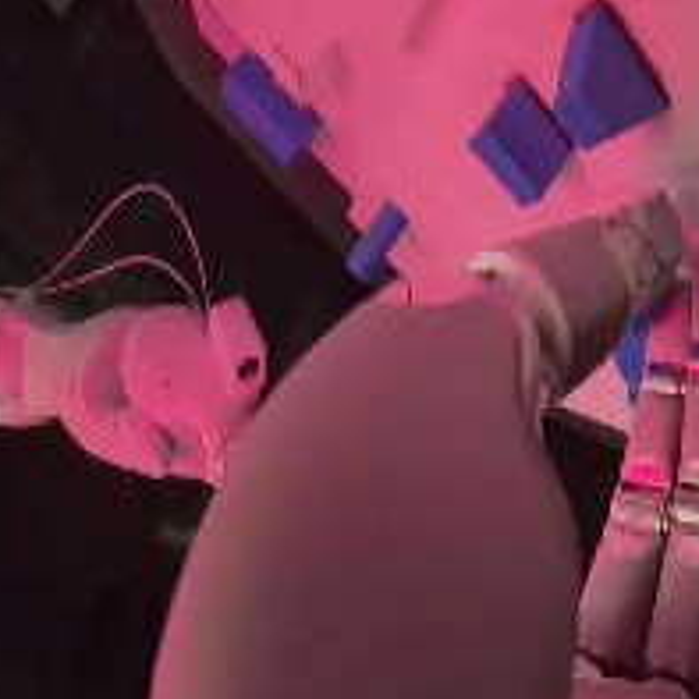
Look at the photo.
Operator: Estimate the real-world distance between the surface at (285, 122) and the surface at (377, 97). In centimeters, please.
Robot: Estimated: 10.7 centimeters.
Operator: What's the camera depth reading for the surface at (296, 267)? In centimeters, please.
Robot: I'd say 80.8 centimeters.
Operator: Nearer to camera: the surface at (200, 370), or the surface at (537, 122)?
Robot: The surface at (537, 122).
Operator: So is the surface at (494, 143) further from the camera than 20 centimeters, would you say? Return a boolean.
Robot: False
